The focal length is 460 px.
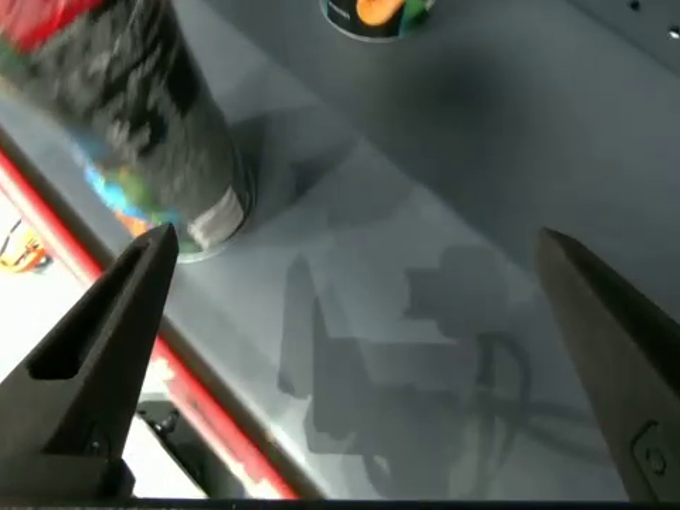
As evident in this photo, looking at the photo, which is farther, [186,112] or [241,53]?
[241,53]

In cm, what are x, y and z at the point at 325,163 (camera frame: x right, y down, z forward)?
(-0.9, -5.2, 26.7)

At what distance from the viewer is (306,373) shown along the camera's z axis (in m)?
0.226

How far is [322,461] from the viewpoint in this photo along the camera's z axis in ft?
0.701

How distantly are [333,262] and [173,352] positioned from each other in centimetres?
9.2

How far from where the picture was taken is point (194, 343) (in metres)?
0.231

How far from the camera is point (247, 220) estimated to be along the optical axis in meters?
0.250

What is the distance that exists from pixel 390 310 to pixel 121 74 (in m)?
0.162

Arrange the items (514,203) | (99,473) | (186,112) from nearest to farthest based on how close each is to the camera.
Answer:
(99,473) → (186,112) → (514,203)

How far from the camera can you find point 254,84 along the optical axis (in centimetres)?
28.2

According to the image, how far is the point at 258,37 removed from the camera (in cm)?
29.5

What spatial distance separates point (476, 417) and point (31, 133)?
0.282 m

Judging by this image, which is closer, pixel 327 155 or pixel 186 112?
pixel 186 112

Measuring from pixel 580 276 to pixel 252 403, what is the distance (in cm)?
16.6

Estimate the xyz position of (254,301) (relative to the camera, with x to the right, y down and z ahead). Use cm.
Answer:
(-4.4, 2.3, 23.8)

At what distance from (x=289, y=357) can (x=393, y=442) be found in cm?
6.2

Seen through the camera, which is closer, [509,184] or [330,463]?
[330,463]

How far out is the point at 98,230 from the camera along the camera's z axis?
24.3cm

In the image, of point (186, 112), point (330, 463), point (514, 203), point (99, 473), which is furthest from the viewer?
point (514, 203)

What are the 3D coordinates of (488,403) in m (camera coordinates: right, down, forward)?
(0.070, 0.070, 0.225)

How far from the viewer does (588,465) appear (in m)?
0.218

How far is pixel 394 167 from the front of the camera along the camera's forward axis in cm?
26.7

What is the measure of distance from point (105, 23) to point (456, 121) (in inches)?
8.41
